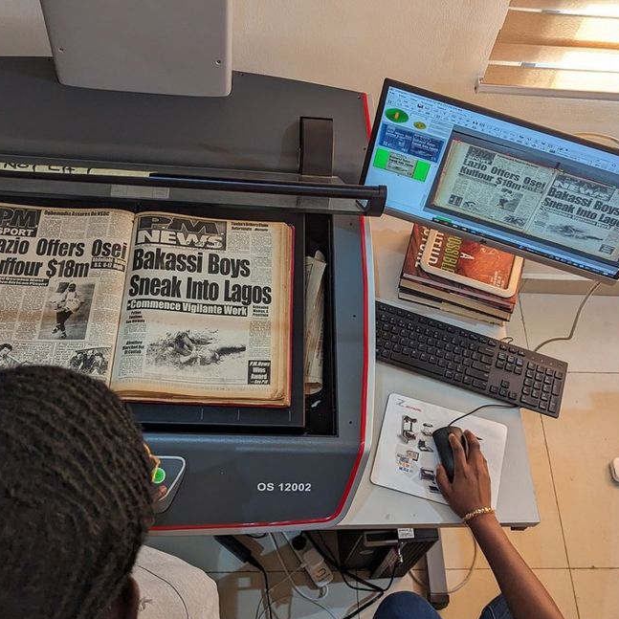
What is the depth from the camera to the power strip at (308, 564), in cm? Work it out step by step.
Edge pixels: (293, 537), (328, 584)
True size across the view ≈ 14.1 cm
Size in the image = √((328 - 293)² + (584 - 537)²) = 59 px
Focal length ≈ 670 px
Distance from the camera = focal length · true size / size in the image = 670 · 14.1 / 59 = 160.1 cm
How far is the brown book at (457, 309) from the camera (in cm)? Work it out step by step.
Edge pixels: (397, 292), (502, 325)
True size across the view ≈ 20.8 cm
Size in the image = √((502 - 397)² + (325 - 292)²) = 110 px
Distance from the camera = focal length · true size / size in the image = 670 · 20.8 / 110 = 126.7 cm
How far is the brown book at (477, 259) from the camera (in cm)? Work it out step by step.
Edge pixels: (422, 248), (520, 280)
True size across the view ≈ 19.1 cm
Size in the image = √((520 - 422)² + (280 - 248)²) = 103 px
Distance from the camera = focal length · true size / size in the image = 670 · 19.1 / 103 = 124.2 cm
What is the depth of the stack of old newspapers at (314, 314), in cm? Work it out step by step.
Edge pixels: (316, 251), (312, 394)
True size across the view ≈ 22.2 cm
Size in the image = √((316 - 312)² + (394 - 251)²) = 143 px
Distance from the camera = focal length · true size / size in the image = 670 · 22.2 / 143 = 104.0 cm
